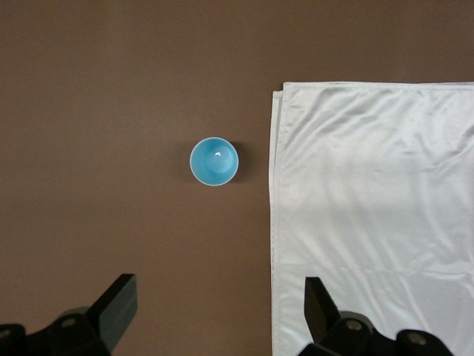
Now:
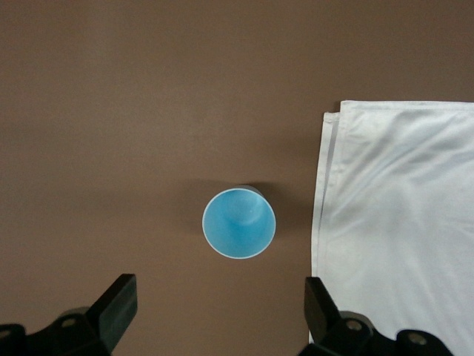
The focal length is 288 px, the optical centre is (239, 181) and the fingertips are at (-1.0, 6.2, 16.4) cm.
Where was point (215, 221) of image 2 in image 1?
[199, 164]
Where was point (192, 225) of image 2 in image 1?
[183, 173]
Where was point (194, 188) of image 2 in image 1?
[183, 146]
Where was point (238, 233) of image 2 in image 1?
[214, 175]
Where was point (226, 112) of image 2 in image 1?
[205, 93]
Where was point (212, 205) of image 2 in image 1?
[195, 150]
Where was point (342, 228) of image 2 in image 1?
[289, 172]
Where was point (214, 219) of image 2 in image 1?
[197, 162]
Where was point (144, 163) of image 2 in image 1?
[147, 131]
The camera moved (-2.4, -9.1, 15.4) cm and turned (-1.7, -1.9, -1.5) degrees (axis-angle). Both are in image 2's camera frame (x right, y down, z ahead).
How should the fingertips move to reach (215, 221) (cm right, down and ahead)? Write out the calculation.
Match in image 1: (199, 164)
Lens distortion: small
With the camera's turn undone = (199, 164) rotated by (1.7, 1.9, 1.5) degrees = (209, 155)
Disparity in y = 155 - 221 = -66 px
Pixels from centre = 155 - 181 = -26 px
Depth = (focal length × move down - pixels from centre × move ahead) / disparity = (288 × (-9.1) - (-26) × 15.4) / (-66) = (-2620.8 - (-400.4)) / (-66) = -2220.4 / (-66) = 33.6 cm
Right of the camera = (x - centre x) × depth / focal length = (215 - 239) × 33.6 / 288 = -2.8 cm
Down from the camera = (y - centre y) × depth / focal length = (221 - 181) × 33.6 / 288 = 4.7 cm
From the fingertips = (right, down, depth) - fingertips = (-2.8, 4.7, 33.6) - (-1.0, 6.2, 16.4) = (-1.8, -1.5, 17.2) cm
Would closing now pinch that exact spot? no
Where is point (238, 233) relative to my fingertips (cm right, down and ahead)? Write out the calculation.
Match in image 1: (214, 175)
Lens distortion: small
With the camera's turn undone = (214, 175) rotated by (1.7, 1.9, 1.5) degrees = (224, 166)
Disparity in y = 166 - 233 = -67 px
Pixels from centre = 166 - 181 = -15 px
Depth = (focal length × move down - pixels from centre × move ahead) / disparity = (288 × (-9.1) - (-15) × 15.4) / (-67) = (-2620.8 - (-231)) / (-67) = -2389.8 / (-67) = 35.7 cm
Right of the camera ≈ -0.1 cm
Down from the camera ≈ 6.6 cm
From the fingertips = (right, down, depth) - fingertips = (-0.1, 6.6, 35.7) - (-1.0, 6.2, 16.4) = (0.9, 0.4, 19.3) cm
Would closing now pinch that exact spot? no
